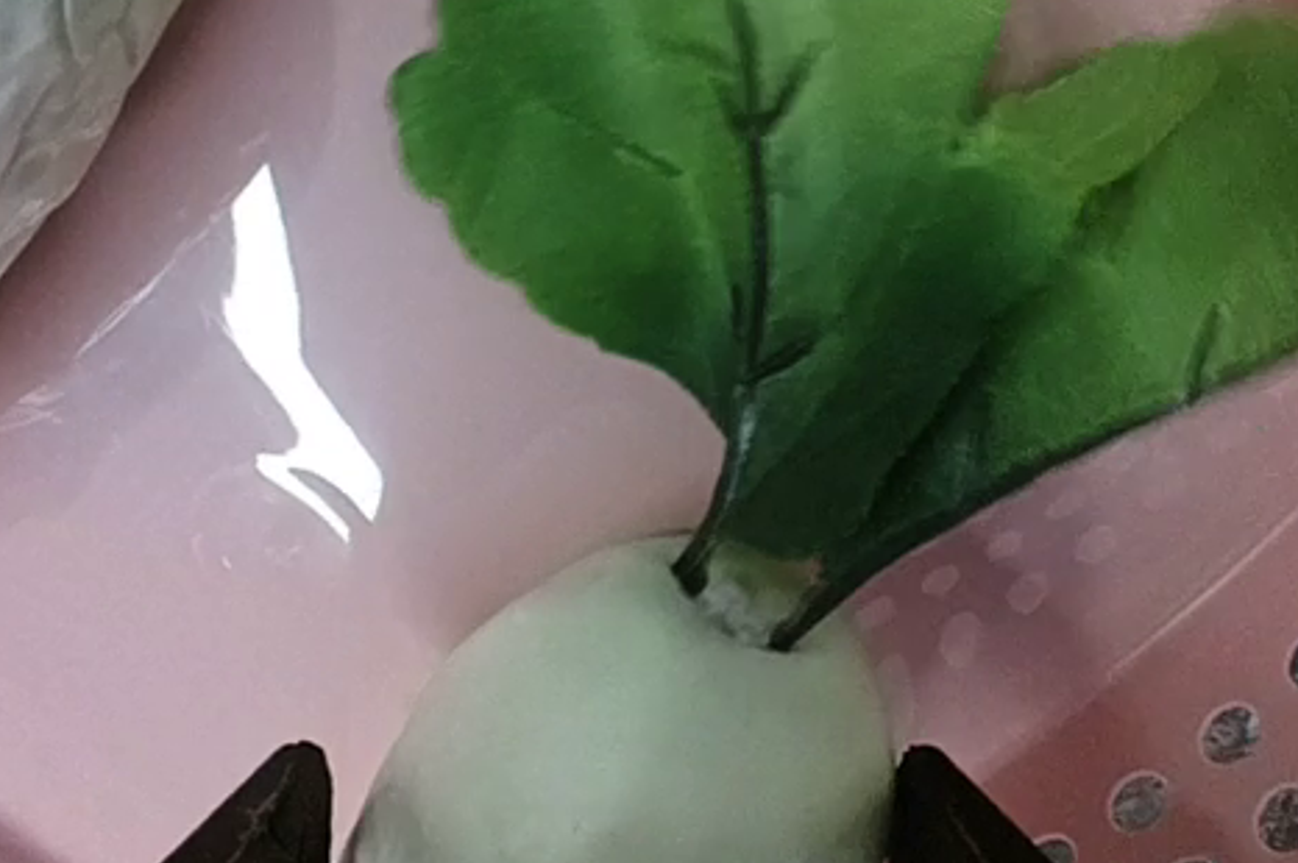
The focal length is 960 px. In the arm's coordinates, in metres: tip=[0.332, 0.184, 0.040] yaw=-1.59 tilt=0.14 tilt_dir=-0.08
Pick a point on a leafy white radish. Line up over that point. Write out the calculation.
Leafy white radish: pixel (616, 794)
Spot straight below the gripper: (609, 682)
Offset right in the image ~ 0.000 m
Offset up in the image ~ 0.017 m, ignoring height (the point only appears below the landing spot because of the viewpoint)
Image right, in the arm's axes = (cos(yaw), sin(yaw)) = (cos(-1.59), sin(-1.59)) = (-0.019, -1.000)
Image up, in the arm's axes = (-sin(yaw), cos(yaw)) = (1.000, -0.019)
Move = offset right * image right + offset up * image up = 0.000 * (-0.019, -1.000) + 0.017 * (1.000, -0.019) = (0.017, 0.000) m
New position = tip + move = (0.332, 0.184) + (0.017, 0.000) = (0.349, 0.184) m
Distance to move = sqrt(0.017**2 + 0.000**2) = 0.017 m
Lined up before the move (within 0.02 m)? 0.017 < 0.02, so yes
